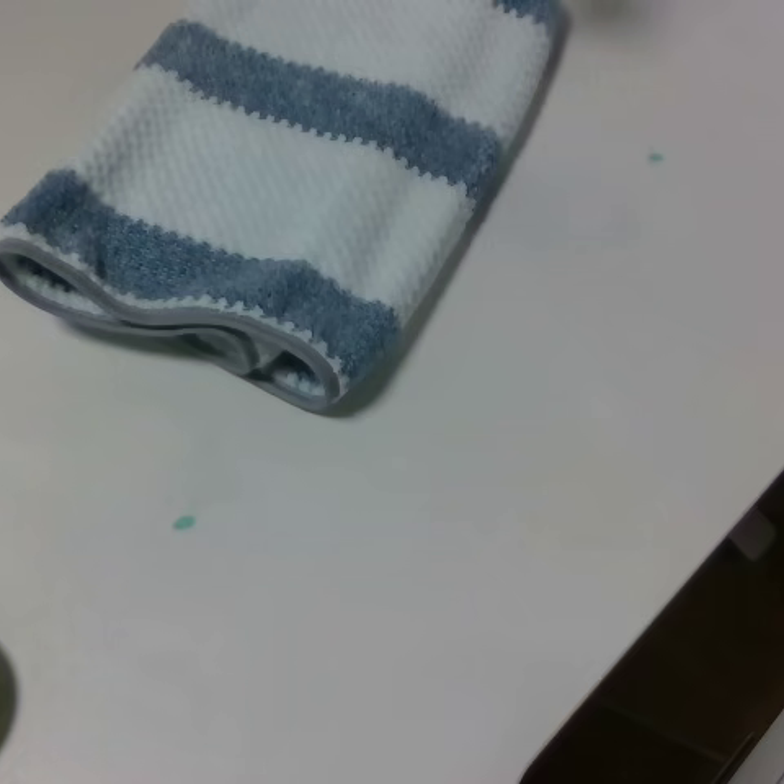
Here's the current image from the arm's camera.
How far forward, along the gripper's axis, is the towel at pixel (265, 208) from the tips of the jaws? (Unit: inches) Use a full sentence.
The approach-axis offset between the TCP and the towel at pixel (265, 208) is 14.7 in.

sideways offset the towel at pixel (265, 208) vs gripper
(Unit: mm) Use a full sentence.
Taken left-right from the claw, the towel at pixel (265, 208) is located 41 mm to the left.

